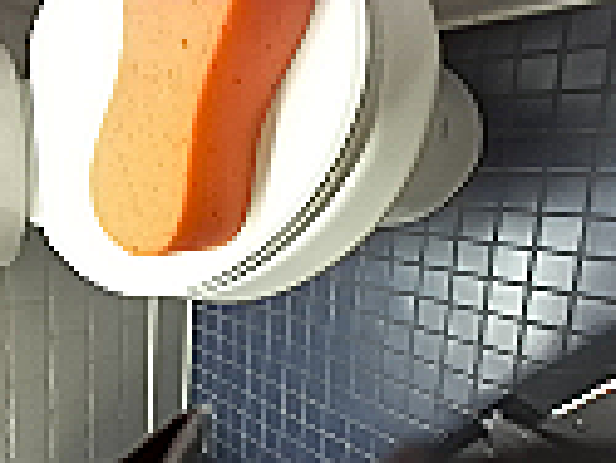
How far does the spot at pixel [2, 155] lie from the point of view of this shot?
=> 22.7in
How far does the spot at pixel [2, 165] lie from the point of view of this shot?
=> 22.7in
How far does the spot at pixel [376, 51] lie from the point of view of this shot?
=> 10.7in
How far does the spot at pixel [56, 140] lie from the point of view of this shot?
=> 19.5in
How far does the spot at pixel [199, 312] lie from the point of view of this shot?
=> 40.9in
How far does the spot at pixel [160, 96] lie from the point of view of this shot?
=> 10.6in
